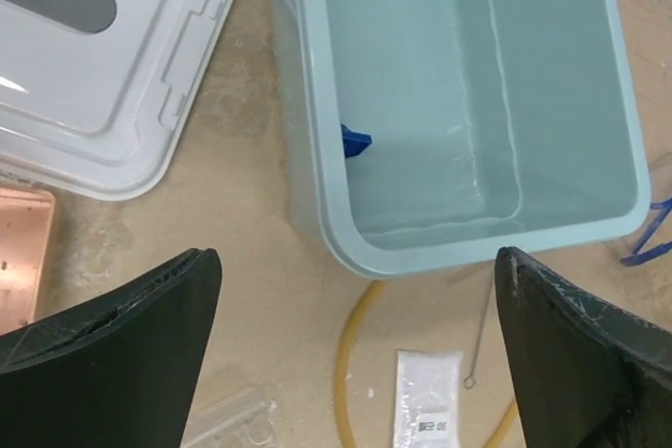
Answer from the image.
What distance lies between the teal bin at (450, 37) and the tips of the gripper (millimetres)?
345
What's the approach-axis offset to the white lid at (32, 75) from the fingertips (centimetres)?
16.8
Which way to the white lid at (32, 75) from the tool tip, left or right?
left
